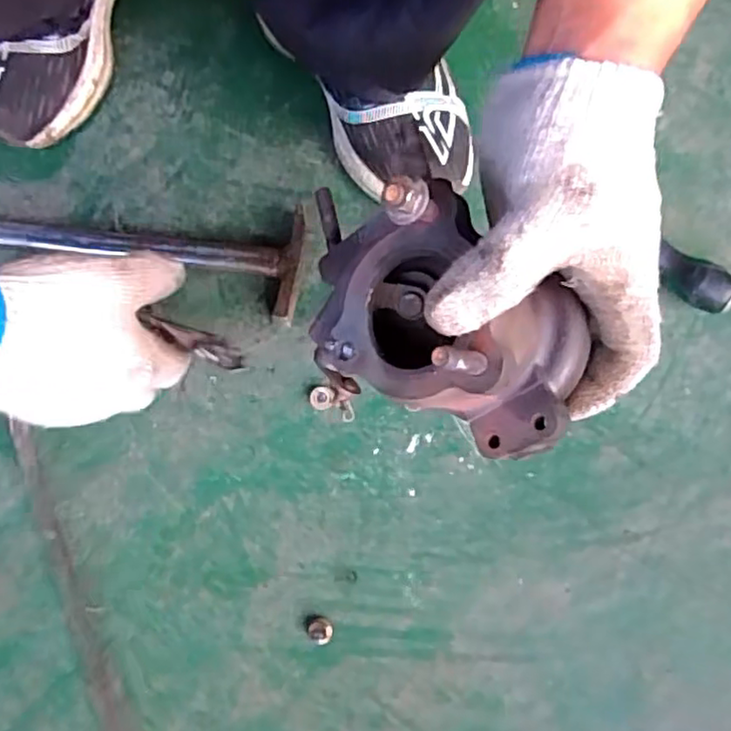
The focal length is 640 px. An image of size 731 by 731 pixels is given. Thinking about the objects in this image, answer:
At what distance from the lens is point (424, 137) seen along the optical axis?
0.512 metres

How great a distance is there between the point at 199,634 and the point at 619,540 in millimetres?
309

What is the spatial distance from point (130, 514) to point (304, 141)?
34.0cm

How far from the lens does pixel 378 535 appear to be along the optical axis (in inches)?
18.43

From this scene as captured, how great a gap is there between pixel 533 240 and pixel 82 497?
1.265 ft

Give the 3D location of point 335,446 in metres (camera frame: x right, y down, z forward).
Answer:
(-0.023, 0.062, 0.490)

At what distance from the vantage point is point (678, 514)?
471 mm

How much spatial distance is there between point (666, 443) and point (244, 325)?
0.342 m

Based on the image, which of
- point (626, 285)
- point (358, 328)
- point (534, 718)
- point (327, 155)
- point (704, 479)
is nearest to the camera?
point (626, 285)

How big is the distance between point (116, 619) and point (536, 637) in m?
0.297

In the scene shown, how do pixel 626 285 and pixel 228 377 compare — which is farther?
pixel 228 377

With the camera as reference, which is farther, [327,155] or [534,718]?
[327,155]

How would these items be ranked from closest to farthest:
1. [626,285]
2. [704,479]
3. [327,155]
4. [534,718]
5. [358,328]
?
[626,285] → [358,328] → [534,718] → [704,479] → [327,155]

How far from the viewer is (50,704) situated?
44.0 centimetres

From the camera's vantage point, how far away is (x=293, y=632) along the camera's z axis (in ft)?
1.473

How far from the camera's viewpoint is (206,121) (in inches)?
22.59

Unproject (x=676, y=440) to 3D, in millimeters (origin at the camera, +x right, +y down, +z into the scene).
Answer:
(238, 58, 487)

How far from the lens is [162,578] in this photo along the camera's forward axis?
460mm

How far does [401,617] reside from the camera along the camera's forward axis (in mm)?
452

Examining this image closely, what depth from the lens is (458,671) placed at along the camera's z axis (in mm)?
439

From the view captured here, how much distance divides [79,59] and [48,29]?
35mm

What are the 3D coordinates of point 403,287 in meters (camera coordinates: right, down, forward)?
(0.020, -0.039, 0.330)

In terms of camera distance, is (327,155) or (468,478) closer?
(468,478)
